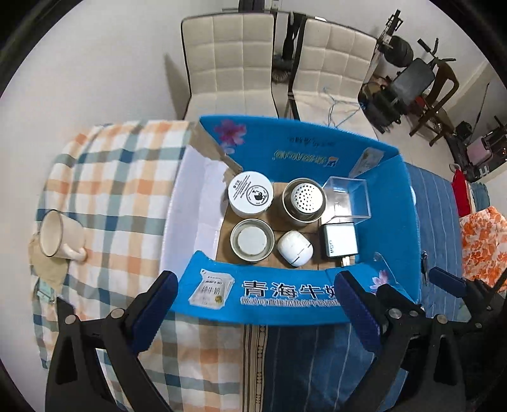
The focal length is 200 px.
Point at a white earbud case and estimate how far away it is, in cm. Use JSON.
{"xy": [294, 247], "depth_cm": 27.7}
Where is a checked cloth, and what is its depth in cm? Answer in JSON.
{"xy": [120, 189], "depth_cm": 30.8}
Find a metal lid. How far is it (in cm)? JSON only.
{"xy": [251, 240], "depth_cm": 27.3}
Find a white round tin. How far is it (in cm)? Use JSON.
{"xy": [250, 196], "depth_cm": 27.6}
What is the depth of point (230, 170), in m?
0.306
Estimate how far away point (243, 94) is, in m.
0.782
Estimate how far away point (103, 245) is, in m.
0.279
